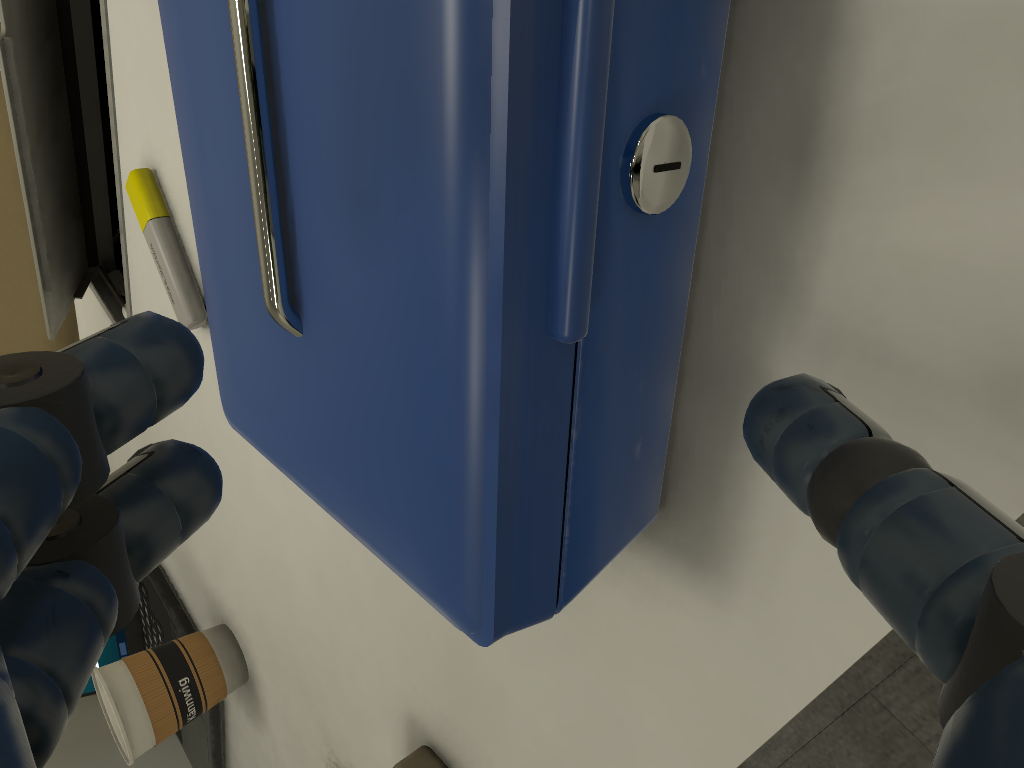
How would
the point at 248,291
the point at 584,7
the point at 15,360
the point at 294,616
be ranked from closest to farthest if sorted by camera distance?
the point at 15,360 → the point at 584,7 → the point at 248,291 → the point at 294,616

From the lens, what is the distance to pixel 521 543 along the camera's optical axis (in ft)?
0.61

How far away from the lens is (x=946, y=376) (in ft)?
0.54

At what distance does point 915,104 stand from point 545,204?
0.08 metres

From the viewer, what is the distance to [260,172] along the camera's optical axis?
0.624ft

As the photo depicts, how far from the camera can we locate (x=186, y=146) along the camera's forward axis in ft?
0.79

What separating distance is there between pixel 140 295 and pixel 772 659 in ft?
1.89

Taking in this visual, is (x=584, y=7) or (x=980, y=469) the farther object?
(x=980, y=469)

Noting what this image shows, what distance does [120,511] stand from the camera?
10.9 cm

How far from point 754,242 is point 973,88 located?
5.7 cm

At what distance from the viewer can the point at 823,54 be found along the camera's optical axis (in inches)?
6.55

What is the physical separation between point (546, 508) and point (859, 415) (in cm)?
8.9

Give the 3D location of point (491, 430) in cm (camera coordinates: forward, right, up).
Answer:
(16.7, -0.5, -1.0)

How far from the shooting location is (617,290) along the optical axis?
17.7 centimetres

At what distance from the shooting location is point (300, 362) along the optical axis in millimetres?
221

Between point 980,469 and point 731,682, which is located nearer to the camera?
point 980,469

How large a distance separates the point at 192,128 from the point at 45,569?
0.579 ft

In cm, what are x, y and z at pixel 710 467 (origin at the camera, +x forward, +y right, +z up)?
(22.3, 5.9, -2.5)

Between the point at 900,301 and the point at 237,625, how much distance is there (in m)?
0.66

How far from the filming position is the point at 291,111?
0.603ft

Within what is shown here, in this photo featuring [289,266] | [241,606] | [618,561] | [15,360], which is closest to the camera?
[15,360]

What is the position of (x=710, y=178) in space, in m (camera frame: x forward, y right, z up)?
(0.196, 0.052, 0.054)

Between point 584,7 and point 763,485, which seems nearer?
point 584,7
